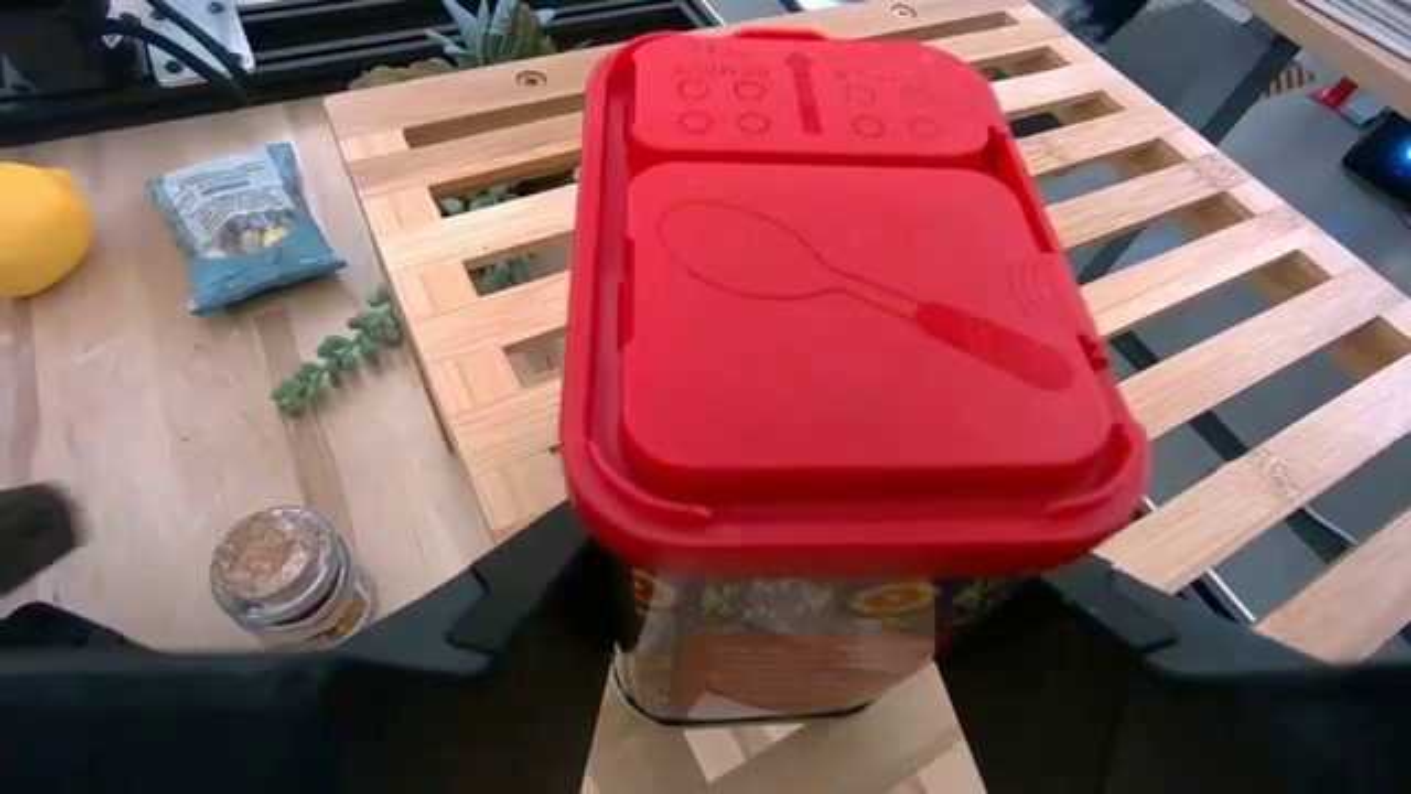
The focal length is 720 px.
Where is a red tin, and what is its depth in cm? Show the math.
Pixel: (849, 376)
Endpoints: (560, 424), (1076, 286)
Apparent size = sqrt((1076 - 560)**2 + (424 - 286)**2) = 534 px
Physical size ~ 5.1 cm
Depth = focal length * physical size / apparent size = 720 * 5.1 / 534 = 6.9 cm
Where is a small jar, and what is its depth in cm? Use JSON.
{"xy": [289, 576], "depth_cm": 22.8}
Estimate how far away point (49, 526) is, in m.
0.193
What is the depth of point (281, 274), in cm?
34.0
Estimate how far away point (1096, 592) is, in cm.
6.9
